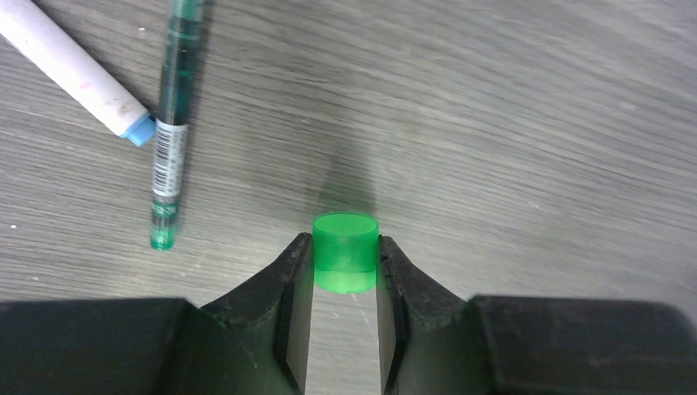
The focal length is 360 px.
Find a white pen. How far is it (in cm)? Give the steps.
Location: (75, 69)
Opposite edges: (60, 86), (89, 54)
Size in pixels = √((89 − 60)² + (86 − 54)²) = 43 px
True size ≈ 1.3 cm
Distance from the camera = focal length × true size ÷ size in pixels = 360 × 1.3 ÷ 43 = 10.9 cm
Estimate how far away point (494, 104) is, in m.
0.135
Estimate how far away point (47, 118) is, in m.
0.122
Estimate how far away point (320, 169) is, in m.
0.144
